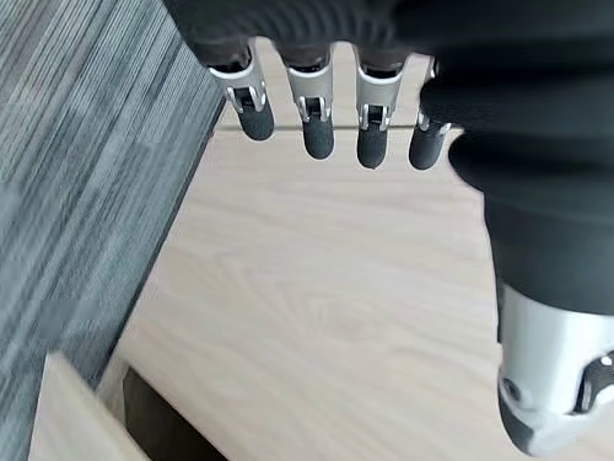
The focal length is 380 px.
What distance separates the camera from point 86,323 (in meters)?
0.645

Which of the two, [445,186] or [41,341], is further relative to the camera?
[41,341]

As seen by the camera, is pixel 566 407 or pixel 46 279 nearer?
pixel 566 407

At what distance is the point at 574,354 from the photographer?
0.203ft

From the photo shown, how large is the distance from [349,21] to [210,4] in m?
0.027

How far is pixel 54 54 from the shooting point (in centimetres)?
57.5

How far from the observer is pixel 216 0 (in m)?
0.078

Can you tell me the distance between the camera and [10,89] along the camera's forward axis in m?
0.549

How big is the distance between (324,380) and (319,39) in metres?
0.346

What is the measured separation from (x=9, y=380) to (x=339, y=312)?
521 millimetres

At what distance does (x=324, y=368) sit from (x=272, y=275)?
0.463 ft

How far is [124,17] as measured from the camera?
24.62 inches

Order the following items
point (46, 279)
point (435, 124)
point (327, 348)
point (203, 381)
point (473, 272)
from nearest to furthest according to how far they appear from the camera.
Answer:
point (435, 124), point (473, 272), point (327, 348), point (203, 381), point (46, 279)

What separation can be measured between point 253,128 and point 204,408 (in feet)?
1.327

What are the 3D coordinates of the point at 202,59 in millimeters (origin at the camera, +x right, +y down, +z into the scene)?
(-30, -49, 120)

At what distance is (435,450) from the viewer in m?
0.282

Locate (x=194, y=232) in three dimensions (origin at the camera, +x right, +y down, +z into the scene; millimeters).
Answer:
(-176, 5, 634)

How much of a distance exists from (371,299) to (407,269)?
0.046m

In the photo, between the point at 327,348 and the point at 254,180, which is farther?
the point at 254,180

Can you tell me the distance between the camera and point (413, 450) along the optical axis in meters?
0.293

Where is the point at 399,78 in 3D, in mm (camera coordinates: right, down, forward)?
(34, -56, 144)

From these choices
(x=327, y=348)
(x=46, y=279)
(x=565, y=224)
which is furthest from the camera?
(x=46, y=279)

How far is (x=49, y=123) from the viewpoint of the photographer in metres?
0.580
